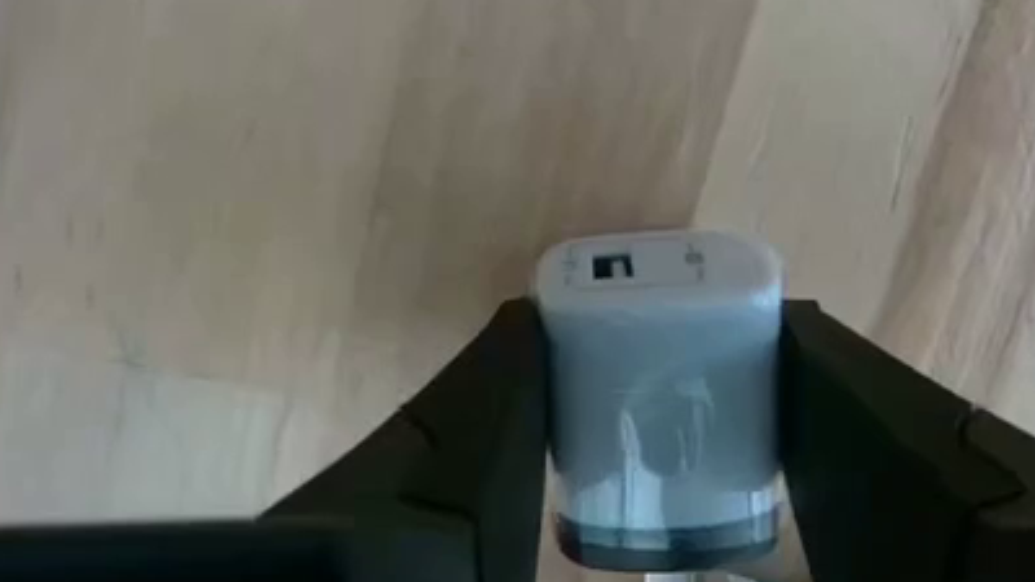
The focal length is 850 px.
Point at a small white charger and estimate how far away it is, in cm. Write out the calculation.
Location: (655, 391)
Edges: (654, 231), (676, 566)
Size in the image = sqrt((676 - 654)^2 + (566 - 231)^2) = 336 px
Physical size ≈ 4.1 cm
Depth = focal length * physical size / size in the image = 850 * 4.1 / 336 = 10.4 cm
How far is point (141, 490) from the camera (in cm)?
12.1
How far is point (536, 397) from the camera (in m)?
0.087
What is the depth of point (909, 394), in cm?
7.8
